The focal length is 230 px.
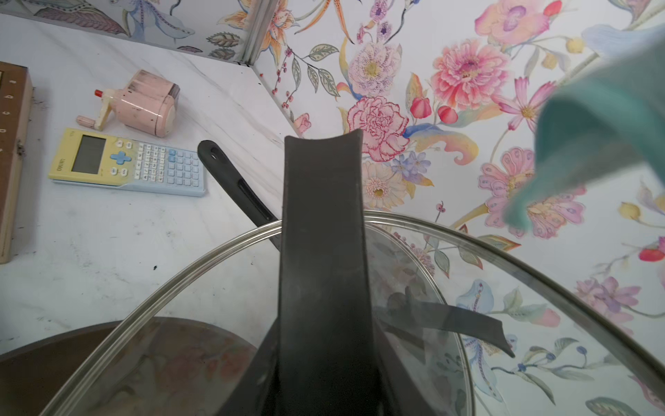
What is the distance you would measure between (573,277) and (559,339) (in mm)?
114

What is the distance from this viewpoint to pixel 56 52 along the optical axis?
35.8 centimetres

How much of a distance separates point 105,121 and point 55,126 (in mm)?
50

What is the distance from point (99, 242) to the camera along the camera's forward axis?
0.264m

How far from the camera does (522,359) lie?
0.450m

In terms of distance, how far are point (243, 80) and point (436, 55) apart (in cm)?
45.7

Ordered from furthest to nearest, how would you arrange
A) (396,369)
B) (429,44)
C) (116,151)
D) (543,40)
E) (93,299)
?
(429,44)
(543,40)
(116,151)
(93,299)
(396,369)

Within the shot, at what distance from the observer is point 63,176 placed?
268 mm

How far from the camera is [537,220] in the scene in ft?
1.295

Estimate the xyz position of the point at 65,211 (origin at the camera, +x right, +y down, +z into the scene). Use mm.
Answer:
(-292, 13, 262)

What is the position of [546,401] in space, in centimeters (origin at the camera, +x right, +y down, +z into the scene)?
(41.7, 35.4, 43.8)

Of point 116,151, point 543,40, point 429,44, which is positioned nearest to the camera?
point 116,151

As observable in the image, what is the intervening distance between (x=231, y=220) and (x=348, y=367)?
344 millimetres

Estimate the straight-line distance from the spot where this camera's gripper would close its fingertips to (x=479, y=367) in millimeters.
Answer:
597

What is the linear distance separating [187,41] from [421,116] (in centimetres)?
60.4

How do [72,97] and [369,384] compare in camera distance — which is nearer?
[369,384]

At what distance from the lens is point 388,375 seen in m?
0.060

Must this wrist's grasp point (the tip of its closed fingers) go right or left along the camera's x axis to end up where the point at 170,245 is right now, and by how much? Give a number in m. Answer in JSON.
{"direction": "left", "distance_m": 0.201}

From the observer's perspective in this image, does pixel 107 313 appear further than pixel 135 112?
No

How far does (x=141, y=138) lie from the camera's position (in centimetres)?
36.0

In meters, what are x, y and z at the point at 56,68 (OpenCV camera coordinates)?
(-0.401, -0.182, 0.345)

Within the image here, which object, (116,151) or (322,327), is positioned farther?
(116,151)

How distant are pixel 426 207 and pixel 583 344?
32.3cm

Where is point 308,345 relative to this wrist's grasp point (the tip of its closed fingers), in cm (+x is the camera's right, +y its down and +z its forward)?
(-0.5, -1.2, -2.8)

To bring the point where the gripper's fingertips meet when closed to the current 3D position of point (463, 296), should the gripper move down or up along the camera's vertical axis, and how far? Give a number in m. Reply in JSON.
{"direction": "down", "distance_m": 0.141}

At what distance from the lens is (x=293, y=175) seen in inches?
3.47

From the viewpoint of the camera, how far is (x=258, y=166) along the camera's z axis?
46.9 cm
